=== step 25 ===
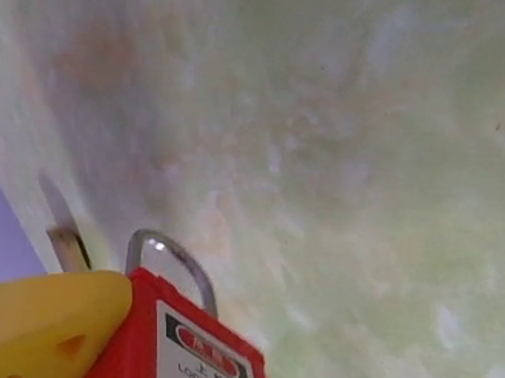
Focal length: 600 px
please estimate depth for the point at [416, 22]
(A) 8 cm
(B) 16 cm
(B)
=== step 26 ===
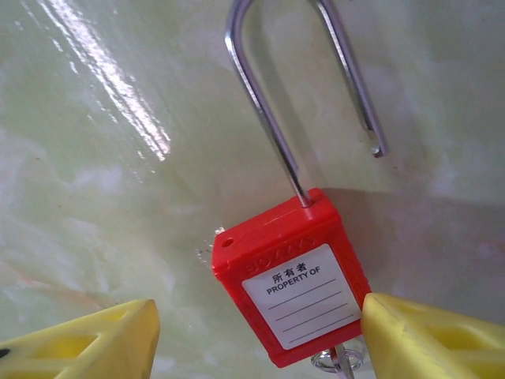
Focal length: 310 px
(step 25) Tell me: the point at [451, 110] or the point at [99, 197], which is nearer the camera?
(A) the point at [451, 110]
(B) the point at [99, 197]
(A)
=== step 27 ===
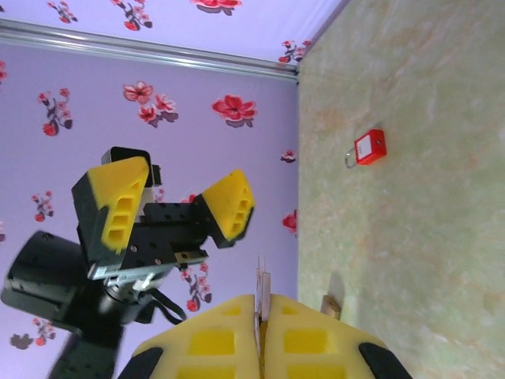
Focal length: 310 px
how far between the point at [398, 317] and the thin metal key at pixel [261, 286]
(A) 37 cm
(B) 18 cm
(A)
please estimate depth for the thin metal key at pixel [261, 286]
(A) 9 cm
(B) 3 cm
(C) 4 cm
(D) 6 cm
(A)
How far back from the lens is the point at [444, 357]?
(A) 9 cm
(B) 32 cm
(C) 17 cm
(B)
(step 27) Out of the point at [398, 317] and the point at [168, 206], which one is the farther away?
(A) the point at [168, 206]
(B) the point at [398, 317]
(B)
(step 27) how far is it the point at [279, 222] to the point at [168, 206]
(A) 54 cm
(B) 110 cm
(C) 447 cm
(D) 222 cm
(A)
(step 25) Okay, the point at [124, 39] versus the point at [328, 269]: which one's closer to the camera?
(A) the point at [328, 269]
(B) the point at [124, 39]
(A)
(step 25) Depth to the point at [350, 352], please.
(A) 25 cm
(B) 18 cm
(A)
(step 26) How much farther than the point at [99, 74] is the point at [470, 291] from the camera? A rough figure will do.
2 cm
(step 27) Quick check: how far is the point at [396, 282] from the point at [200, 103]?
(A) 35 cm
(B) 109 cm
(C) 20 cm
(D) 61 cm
(D)
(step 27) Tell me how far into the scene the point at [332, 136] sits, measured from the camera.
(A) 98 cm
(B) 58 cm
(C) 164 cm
(B)
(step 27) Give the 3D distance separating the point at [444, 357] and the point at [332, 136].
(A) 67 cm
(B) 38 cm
(B)
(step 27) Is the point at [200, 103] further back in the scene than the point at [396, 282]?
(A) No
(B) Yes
(B)
